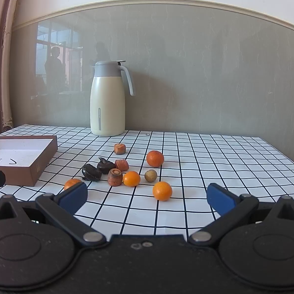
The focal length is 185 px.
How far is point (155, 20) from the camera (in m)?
0.639
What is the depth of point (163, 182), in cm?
32.4
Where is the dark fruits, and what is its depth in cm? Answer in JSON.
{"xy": [92, 172], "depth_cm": 36.1}
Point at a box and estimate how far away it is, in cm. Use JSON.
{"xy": [7, 157], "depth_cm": 43.2}
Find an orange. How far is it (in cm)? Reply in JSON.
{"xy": [162, 191], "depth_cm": 31.1}
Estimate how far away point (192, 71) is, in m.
0.688
